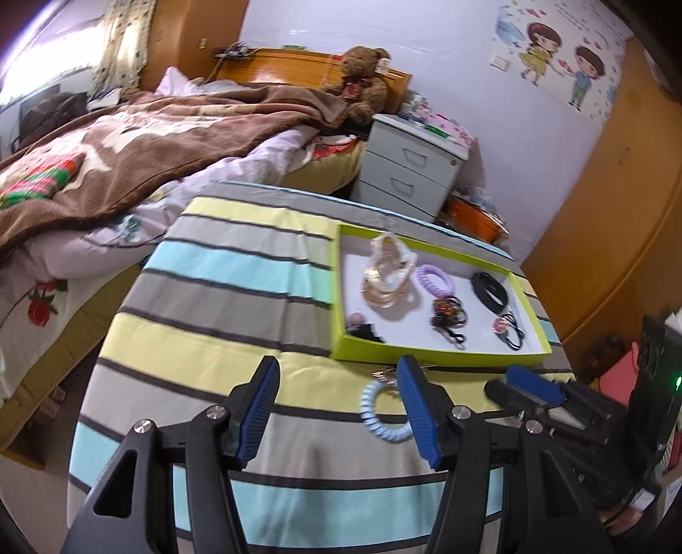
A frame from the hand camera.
Out of pixel x=454, y=124 and the table near x=239, y=307, the one further from the camera is pixel x=454, y=124.
From the viewpoint of this photo, the brown blanket near x=149, y=141 is 46.4 cm away.
The depth of the lime-green tray near x=426, y=355 is 20.0 cm.
